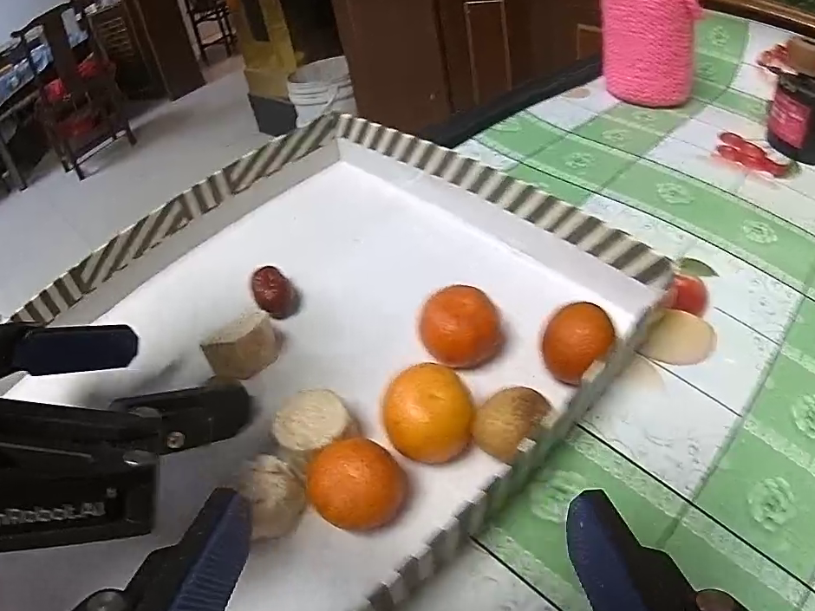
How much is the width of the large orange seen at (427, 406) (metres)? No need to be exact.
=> approx. 0.03 meters
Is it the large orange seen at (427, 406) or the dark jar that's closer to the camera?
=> the large orange
